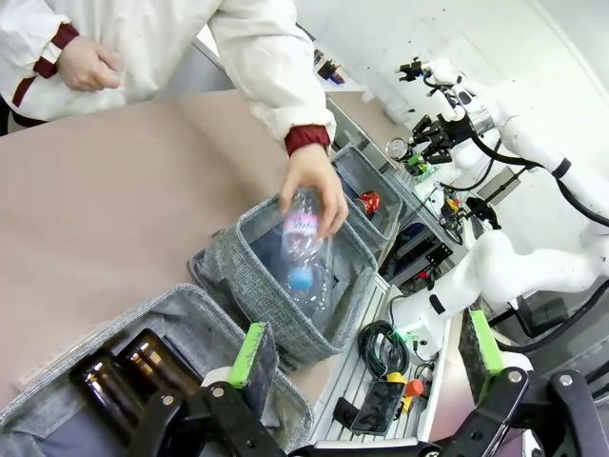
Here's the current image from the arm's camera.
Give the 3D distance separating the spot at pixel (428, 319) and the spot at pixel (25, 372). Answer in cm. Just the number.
90.0
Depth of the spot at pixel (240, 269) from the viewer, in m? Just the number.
0.407
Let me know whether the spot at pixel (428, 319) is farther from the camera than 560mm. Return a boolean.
True
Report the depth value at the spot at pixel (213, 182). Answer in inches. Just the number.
23.9
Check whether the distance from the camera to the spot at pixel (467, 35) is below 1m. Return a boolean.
False
